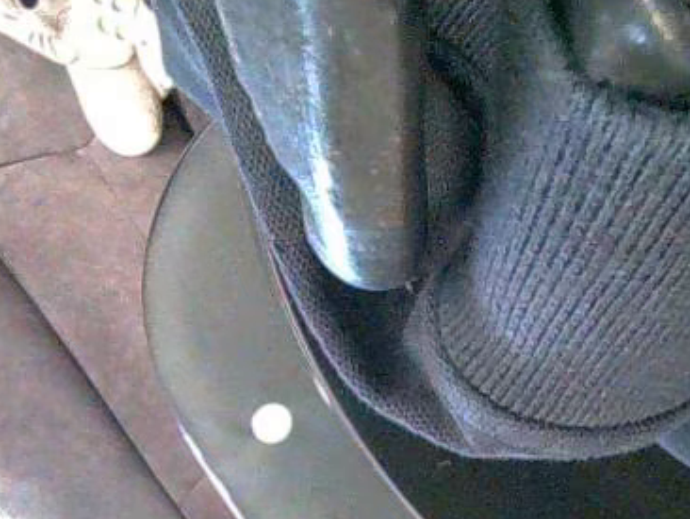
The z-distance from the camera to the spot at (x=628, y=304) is 6.6 cm.
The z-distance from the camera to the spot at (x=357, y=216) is 7.3 cm.
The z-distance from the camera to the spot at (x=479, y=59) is 7.1 cm.
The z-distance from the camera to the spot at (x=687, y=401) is 7.6 cm.
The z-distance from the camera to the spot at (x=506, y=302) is 7.2 cm.
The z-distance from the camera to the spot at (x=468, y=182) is 7.5 cm.
